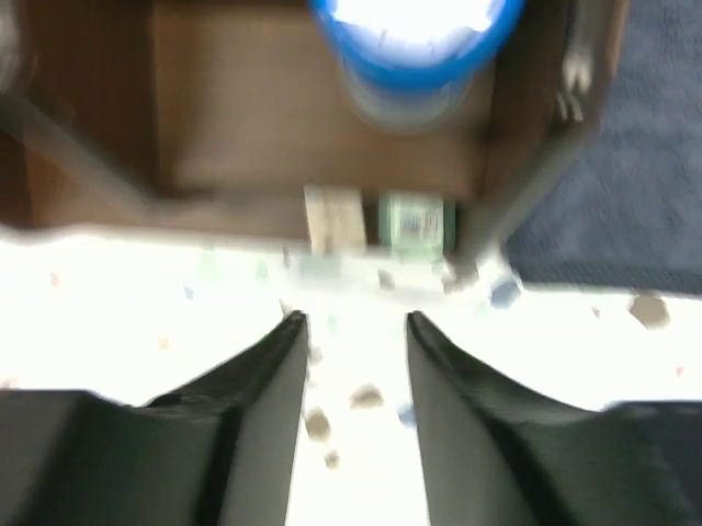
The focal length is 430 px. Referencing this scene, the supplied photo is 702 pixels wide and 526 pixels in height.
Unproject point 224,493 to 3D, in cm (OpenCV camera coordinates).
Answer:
(-1.9, 3.1, 5.9)

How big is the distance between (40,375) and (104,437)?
0.257 meters

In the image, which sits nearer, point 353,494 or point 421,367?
point 421,367

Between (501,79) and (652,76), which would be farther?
(652,76)

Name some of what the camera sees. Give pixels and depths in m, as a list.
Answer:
- blue-capped bottle (411, 44): 0.053 m

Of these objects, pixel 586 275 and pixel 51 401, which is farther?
pixel 586 275

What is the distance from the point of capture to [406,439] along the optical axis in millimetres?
229

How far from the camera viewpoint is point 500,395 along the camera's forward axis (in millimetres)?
81

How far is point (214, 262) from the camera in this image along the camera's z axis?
217mm

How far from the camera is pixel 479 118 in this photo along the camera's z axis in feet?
0.371

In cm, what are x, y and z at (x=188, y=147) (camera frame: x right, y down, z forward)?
(-4.8, -3.4, 12.1)

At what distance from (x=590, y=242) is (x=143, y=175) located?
18.0 cm

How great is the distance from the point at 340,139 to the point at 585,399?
0.616 ft

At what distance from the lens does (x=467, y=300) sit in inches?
8.39

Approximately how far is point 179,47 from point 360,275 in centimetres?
12.7

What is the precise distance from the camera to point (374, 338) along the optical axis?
8.64 inches

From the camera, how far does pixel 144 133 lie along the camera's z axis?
0.113 meters

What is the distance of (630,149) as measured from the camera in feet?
0.608
